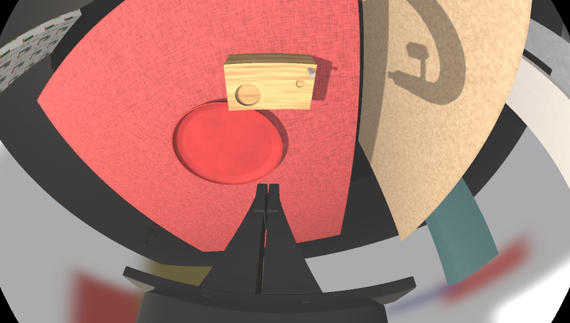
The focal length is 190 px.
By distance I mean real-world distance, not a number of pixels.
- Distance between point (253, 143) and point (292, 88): 0.18 metres
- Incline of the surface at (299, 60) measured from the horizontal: 90 deg
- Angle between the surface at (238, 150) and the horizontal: 0 deg
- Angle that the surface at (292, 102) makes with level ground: 0 deg
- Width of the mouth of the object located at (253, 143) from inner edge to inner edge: 0.25 metres
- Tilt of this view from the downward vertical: 48 deg
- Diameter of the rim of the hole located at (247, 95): 0.04 metres
